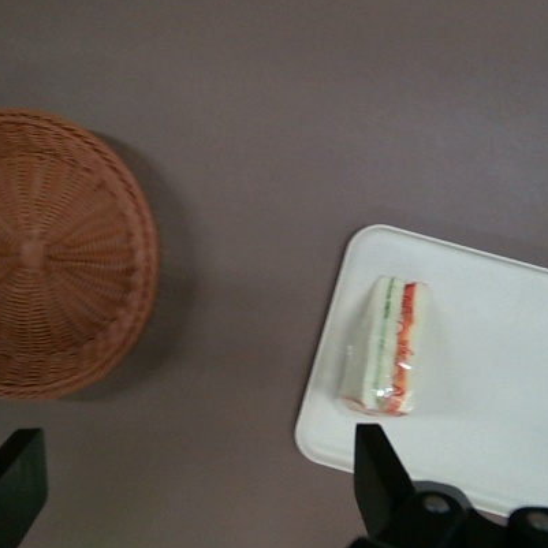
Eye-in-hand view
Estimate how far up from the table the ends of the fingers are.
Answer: 39.9 cm
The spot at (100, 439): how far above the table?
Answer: 0.0 cm
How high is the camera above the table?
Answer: 55.6 cm
